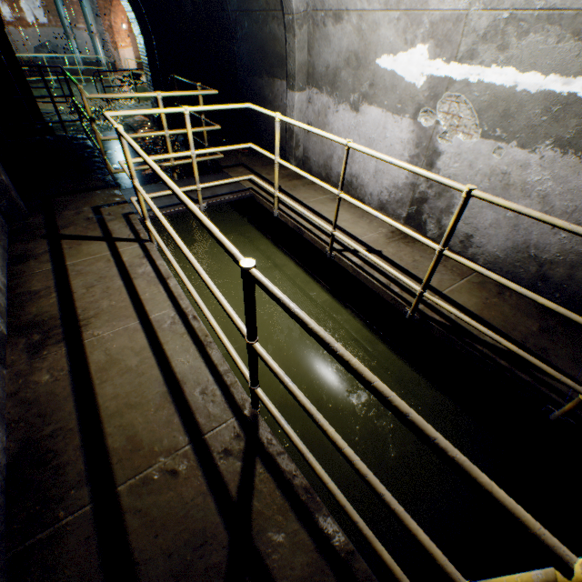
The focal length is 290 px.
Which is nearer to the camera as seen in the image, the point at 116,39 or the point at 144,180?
the point at 144,180

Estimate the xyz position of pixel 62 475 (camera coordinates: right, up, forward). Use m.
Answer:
(-1.33, -1.07, 1.69)

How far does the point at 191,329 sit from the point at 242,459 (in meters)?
1.18

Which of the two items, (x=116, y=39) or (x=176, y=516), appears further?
(x=116, y=39)

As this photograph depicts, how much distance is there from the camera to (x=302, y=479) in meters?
1.74

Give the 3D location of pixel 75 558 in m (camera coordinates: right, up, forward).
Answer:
(-1.06, -1.32, 1.44)

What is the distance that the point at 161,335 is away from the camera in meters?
2.49

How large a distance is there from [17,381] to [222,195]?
3.49 meters

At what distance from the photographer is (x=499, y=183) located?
3094 millimetres

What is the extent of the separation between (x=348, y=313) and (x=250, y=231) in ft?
8.59

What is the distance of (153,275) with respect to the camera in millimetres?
3080

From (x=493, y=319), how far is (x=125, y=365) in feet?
11.0

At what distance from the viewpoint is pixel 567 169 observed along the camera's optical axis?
2631 mm

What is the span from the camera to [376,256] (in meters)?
3.57

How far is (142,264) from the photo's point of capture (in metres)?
3.21

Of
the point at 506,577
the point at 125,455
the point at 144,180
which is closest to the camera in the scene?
the point at 506,577

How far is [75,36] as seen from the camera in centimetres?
1733

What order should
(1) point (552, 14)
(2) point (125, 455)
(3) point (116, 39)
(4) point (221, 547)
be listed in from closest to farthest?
(4) point (221, 547) < (2) point (125, 455) < (1) point (552, 14) < (3) point (116, 39)

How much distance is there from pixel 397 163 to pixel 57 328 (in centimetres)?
320

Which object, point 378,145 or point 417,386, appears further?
point 378,145

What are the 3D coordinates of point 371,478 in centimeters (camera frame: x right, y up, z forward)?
(31, -72, 111)

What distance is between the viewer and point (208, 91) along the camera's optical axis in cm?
455

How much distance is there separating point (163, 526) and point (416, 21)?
16.0 feet
